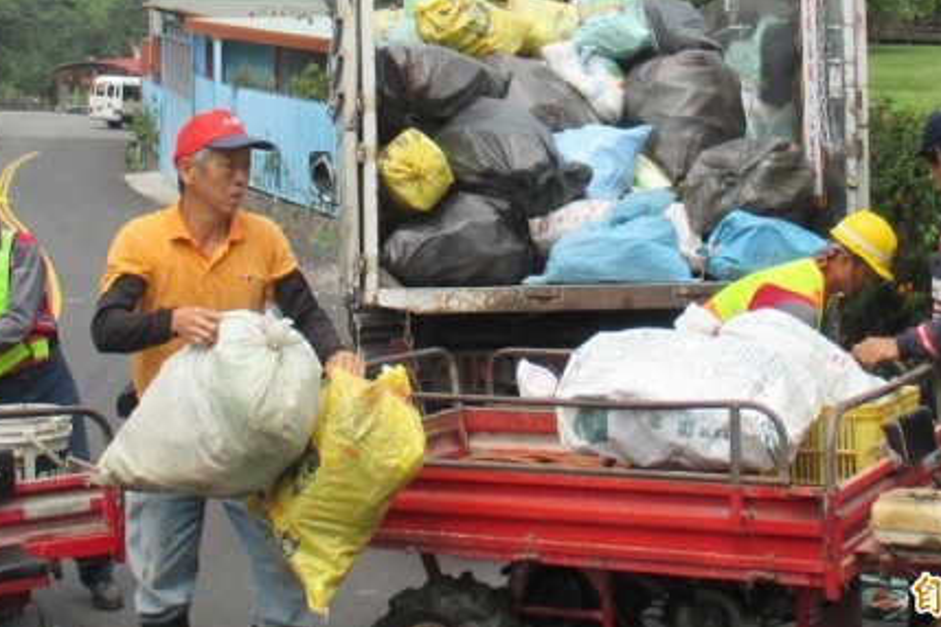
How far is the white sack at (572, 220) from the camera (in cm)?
795.3
